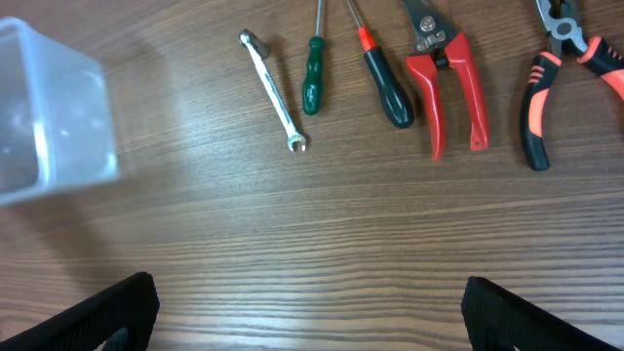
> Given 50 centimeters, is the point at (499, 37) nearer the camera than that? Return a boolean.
True
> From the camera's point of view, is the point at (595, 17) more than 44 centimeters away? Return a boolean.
False
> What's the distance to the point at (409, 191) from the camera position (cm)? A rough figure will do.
30 centimeters
